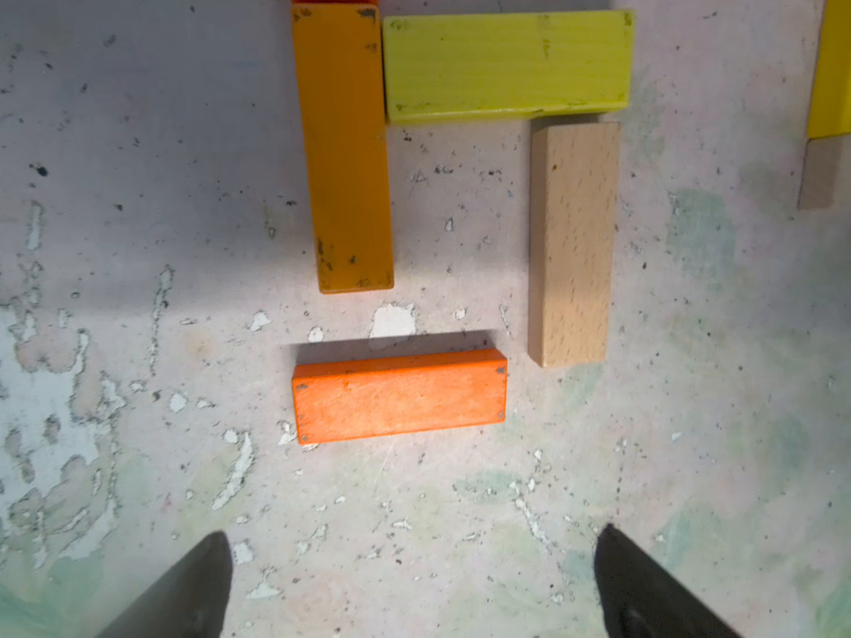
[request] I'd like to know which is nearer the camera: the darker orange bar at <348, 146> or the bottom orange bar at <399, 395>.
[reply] darker orange bar
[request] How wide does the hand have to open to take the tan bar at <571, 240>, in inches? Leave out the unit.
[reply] 1.3
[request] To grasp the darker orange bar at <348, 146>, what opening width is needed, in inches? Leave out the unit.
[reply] 1.1
